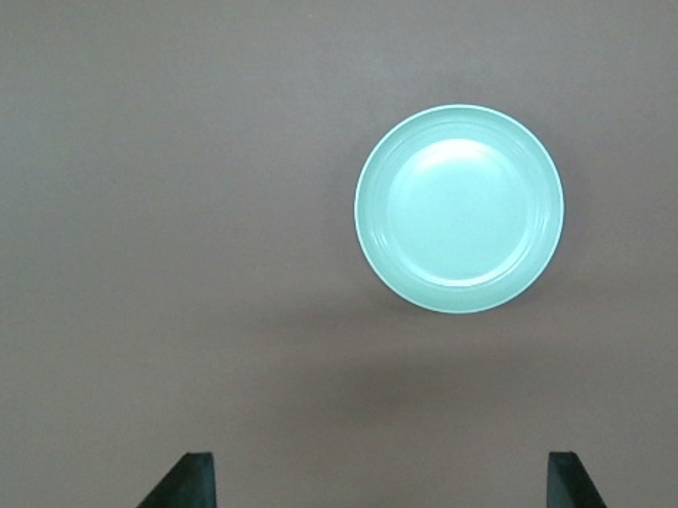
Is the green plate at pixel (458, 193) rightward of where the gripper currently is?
Yes.

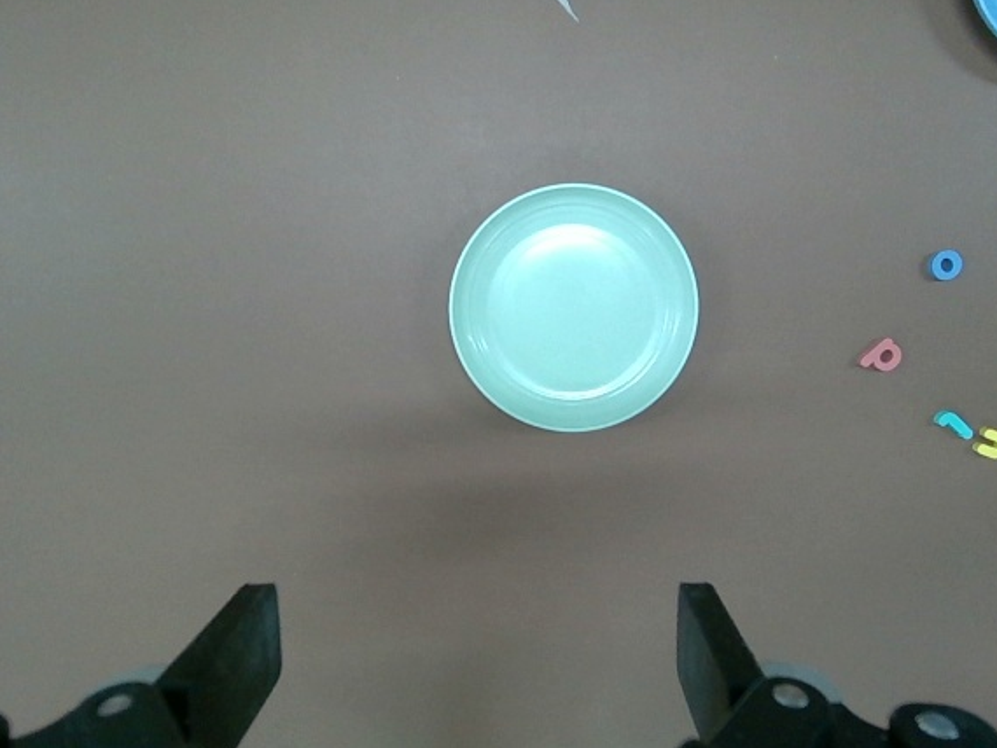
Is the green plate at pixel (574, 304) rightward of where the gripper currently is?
Yes.

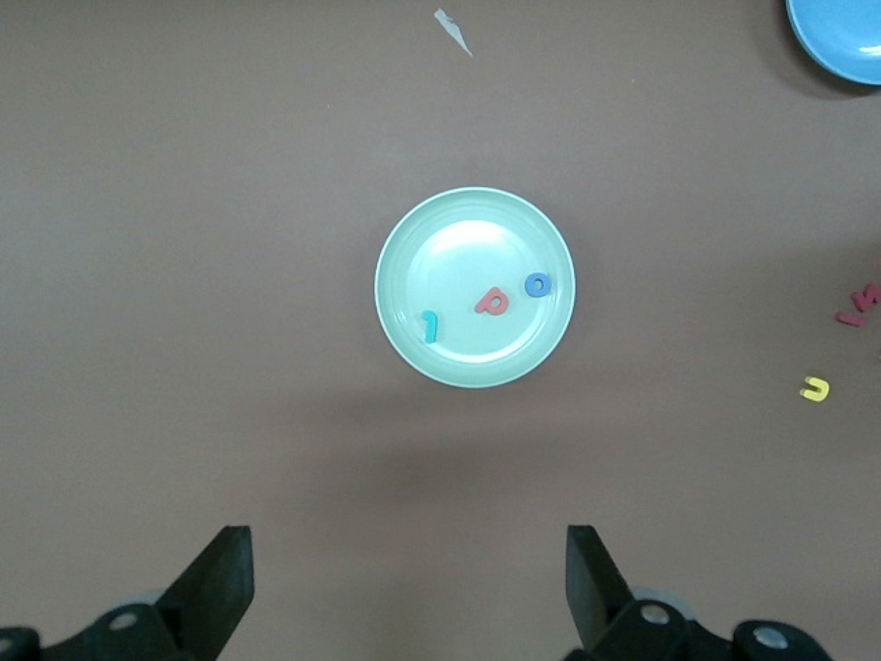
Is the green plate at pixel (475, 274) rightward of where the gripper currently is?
Yes.

